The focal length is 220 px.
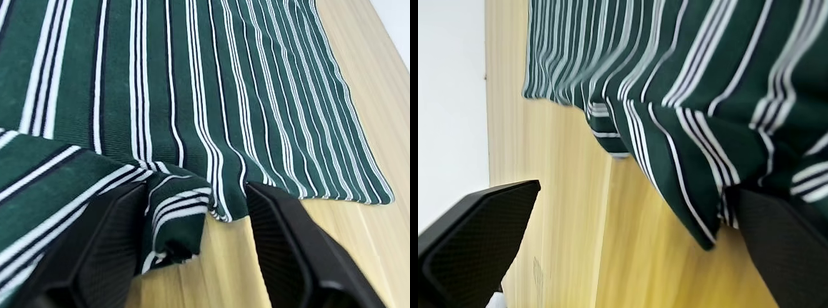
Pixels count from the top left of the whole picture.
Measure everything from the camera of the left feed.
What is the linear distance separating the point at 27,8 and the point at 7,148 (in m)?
0.077

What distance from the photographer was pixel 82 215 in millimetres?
64

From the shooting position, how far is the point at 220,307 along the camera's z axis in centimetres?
10.2

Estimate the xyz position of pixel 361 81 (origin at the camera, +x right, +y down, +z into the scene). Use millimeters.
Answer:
(244, -113, 354)

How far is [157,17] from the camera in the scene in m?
0.158

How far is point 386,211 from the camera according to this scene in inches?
8.99

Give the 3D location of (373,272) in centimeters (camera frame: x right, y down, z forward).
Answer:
(13.7, 9.7, 17.5)

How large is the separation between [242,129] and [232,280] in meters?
0.099

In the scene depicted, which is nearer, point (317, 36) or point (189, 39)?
point (189, 39)

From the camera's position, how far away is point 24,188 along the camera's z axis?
7.8 cm

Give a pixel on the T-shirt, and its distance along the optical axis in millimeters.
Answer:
[183, 66], 153 millimeters

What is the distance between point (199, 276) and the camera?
0.332ft

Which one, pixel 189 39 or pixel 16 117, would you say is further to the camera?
pixel 189 39

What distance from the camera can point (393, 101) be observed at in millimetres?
415

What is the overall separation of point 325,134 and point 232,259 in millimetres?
174

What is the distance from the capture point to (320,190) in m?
0.182

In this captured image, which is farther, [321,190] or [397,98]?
[397,98]

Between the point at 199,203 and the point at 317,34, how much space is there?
1.132 feet
